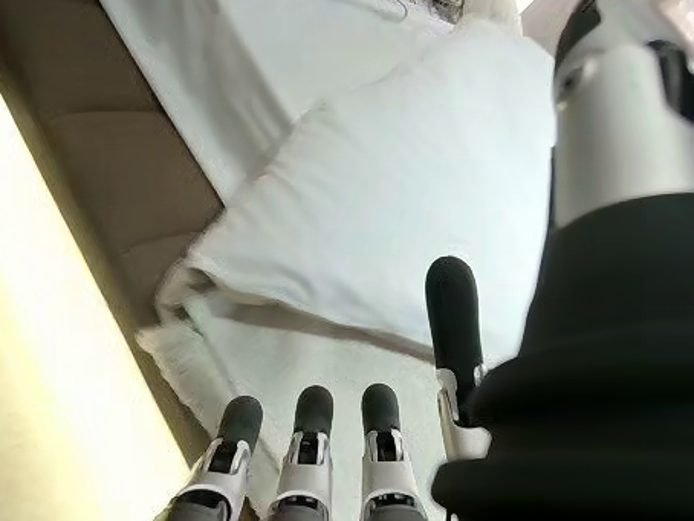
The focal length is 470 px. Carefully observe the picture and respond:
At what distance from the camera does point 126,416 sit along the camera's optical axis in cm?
58.5

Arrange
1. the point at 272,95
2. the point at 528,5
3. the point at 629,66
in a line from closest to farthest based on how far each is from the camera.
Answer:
the point at 629,66, the point at 272,95, the point at 528,5

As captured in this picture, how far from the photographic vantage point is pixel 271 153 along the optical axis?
60.2 cm

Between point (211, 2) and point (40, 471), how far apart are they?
0.604 meters

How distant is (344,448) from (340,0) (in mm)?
742

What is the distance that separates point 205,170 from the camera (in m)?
0.640

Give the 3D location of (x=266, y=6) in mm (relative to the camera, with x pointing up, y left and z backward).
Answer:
(341, 108, -655)

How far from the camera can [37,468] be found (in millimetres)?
520

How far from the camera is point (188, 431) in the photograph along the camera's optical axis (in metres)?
0.500

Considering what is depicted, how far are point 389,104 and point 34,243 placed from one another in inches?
19.66

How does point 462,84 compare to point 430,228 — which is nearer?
point 430,228

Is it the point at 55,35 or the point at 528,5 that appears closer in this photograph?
the point at 55,35

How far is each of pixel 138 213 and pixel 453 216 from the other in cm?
36.7

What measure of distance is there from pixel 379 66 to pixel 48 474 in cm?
75.6

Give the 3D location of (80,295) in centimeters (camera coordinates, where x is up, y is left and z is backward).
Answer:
(-4.8, 35.0, -61.0)

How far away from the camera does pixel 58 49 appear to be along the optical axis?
0.605 metres

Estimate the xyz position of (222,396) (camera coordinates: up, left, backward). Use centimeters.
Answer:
(-13.7, 12.4, -45.8)

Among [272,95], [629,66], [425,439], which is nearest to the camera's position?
[629,66]

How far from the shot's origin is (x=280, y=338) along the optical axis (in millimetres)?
443

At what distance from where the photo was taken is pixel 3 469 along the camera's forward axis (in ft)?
1.637

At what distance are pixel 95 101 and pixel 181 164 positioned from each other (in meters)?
0.123

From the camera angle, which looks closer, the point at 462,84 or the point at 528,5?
the point at 462,84

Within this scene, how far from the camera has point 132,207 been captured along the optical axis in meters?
0.561
